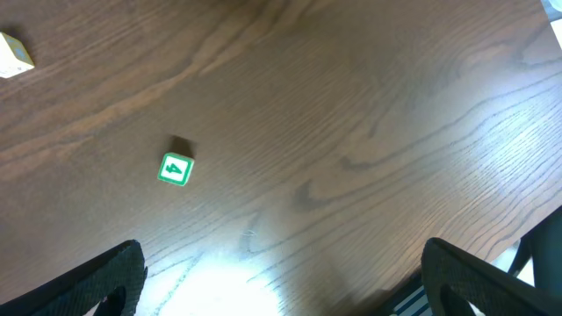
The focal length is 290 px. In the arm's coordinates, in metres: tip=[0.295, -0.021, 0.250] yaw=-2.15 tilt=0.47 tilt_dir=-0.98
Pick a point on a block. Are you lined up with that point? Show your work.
Block: pixel (176, 167)
Going straight down, the gripper lands at: (238, 185)
Gap right in the picture: about -0.067 m
Gap up in the picture: about 0.024 m
Picture right, in the arm's axes = (cos(yaw), sin(yaw)) = (cos(-2.15), sin(-2.15)) = (-0.547, -0.837)
Picture up, in the arm's axes = (-sin(yaw), cos(yaw)) = (0.837, -0.547)
Move = gap right * picture right + gap up * picture up = -0.067 * (-0.547, -0.837) + 0.024 * (0.837, -0.547) = (0.057, 0.043) m
Target = tip + move = (0.295, -0.021) + (0.057, 0.043) = (0.352, 0.022) m
Distance to move = sqrt(0.057^2 + 0.043^2) = 0.071 m
Lined up (within 0.02 m)? 0.071 >= 0.02, so no
